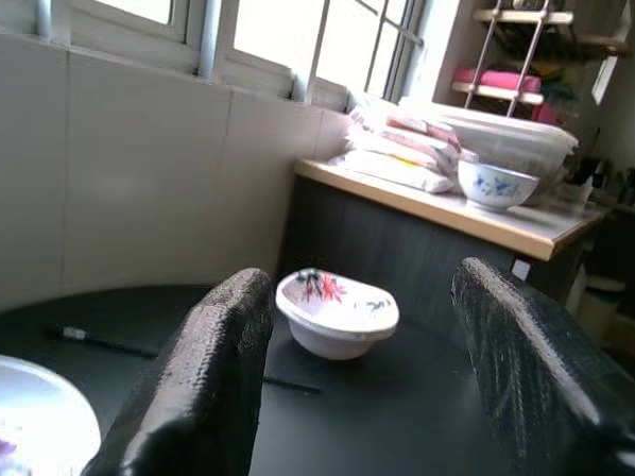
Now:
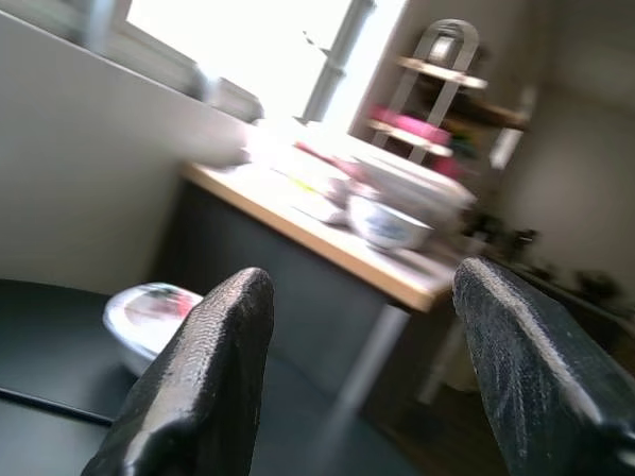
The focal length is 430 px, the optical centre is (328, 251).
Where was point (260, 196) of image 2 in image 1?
[368, 178]
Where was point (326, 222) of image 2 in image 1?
[432, 192]
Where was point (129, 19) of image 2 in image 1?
[235, 47]
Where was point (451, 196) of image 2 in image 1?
[554, 143]
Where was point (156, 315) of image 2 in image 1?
[307, 294]
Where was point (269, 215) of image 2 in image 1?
[381, 194]
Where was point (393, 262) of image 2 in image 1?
[508, 219]
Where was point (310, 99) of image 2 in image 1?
[391, 76]
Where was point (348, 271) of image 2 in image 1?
[466, 233]
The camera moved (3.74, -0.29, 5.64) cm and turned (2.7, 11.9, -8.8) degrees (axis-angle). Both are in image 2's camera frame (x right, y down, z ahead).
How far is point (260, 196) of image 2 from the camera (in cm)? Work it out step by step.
Same point in image 1: (368, 178)
Lens distortion: small
With the camera's turn undone = (368, 178) rotated by (-2.7, -11.9, 8.8) degrees = (288, 199)
Shift in x = 288 - 260 = 28 px
Pixels from centre = 288 - 328 = -40 px
Depth = (focal length * move right - pixels from centre * move ahead) / shift = (430 * 3.74 - (-40) * 5.64) / 28 = (1608.2 - (-225.6)) / 28 = 1833.8 / 28 = 65.5 cm
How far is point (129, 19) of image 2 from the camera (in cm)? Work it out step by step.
Same point in image 1: (235, 47)
Lens distortion: small
With the camera's turn undone = (235, 47) rotated by (-2.7, -11.9, 8.8) degrees = (173, 41)
Shift in x = 173 - 129 = 44 px
Pixels from centre = 173 - 328 = -155 px
Depth = (focal length * move right - pixels from centre * move ahead) / shift = (430 * 3.74 - (-155) * 5.64) / 44 = (1608.2 - (-874.2)) / 44 = 2482.4 / 44 = 56.4 cm
